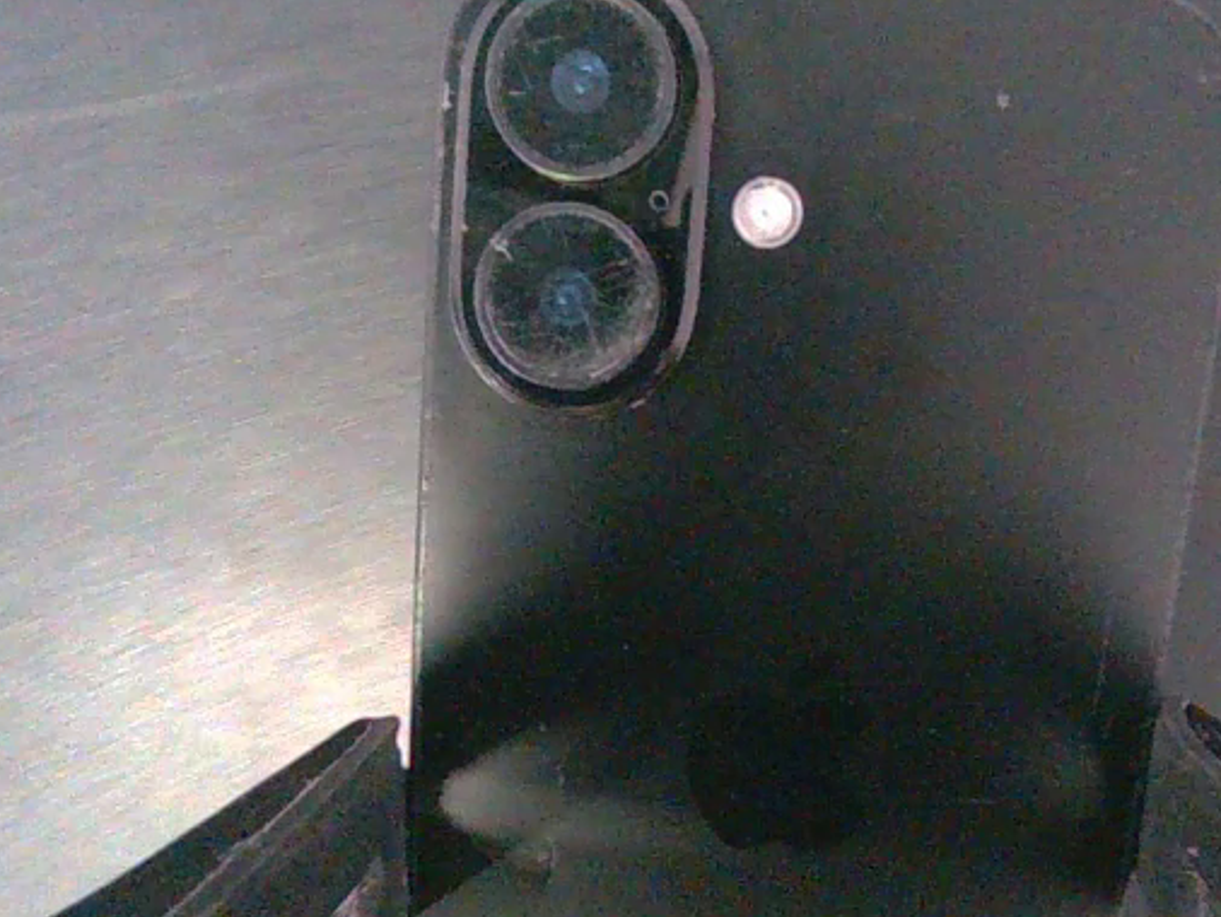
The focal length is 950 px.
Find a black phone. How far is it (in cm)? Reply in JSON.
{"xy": [836, 249], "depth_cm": 8.3}
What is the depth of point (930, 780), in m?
0.087
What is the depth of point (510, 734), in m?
0.087
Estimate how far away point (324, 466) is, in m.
0.101
